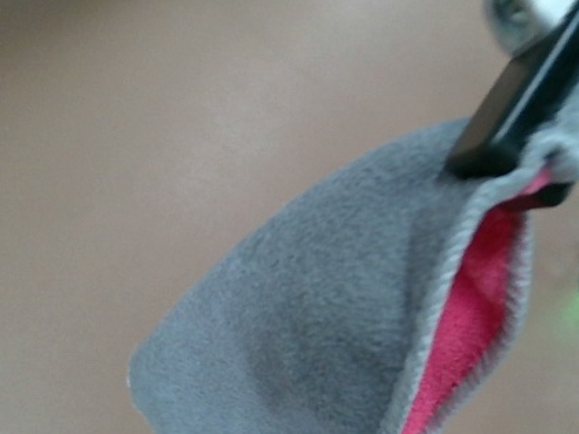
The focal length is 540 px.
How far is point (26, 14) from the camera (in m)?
0.602
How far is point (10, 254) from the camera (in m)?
0.486
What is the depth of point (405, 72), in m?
0.899
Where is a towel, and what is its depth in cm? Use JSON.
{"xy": [319, 359], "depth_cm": 16.6}
